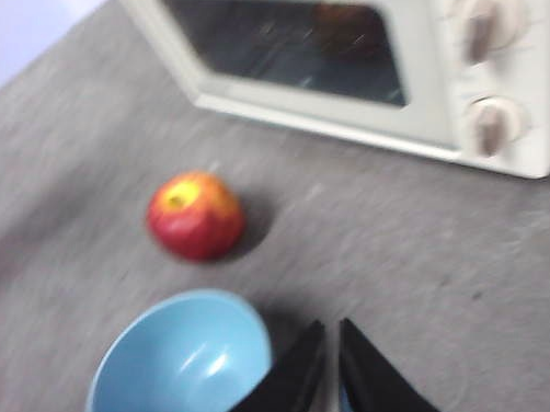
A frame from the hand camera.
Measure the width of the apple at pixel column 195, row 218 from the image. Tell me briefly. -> For the apple at pixel column 195, row 218, the width is 7.3 centimeters.
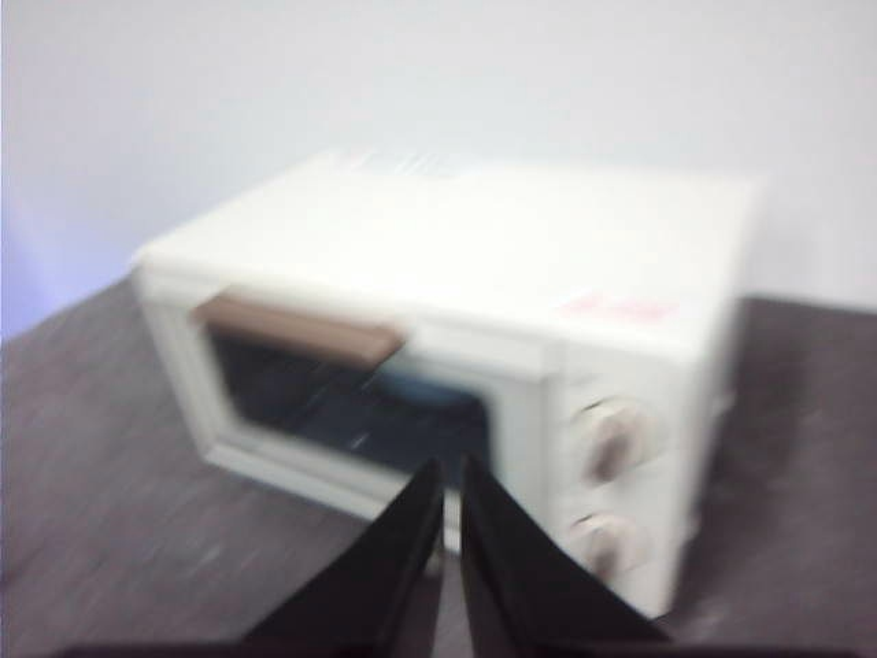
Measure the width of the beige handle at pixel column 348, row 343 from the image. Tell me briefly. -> For the beige handle at pixel column 348, row 343, the width is 2.2 centimeters.
